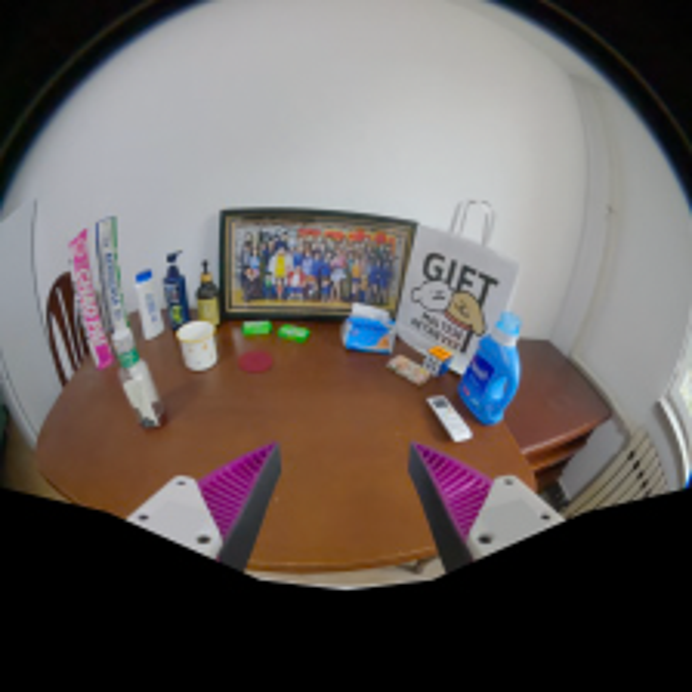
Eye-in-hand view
The real-world distance between point [532, 220] and point [566, 430] is approximately 83.6 centimeters.
Measured from the camera, point [366, 338] is 72.7 centimeters away.
From where the picture was taken, point [156, 427] is about 41.3 centimeters away.
Relative to the camera, point [285, 471] sits at a depth of 40.4 centimeters.
Of the two, point [468, 489] and point [532, 220], the one nearest the camera is point [468, 489].
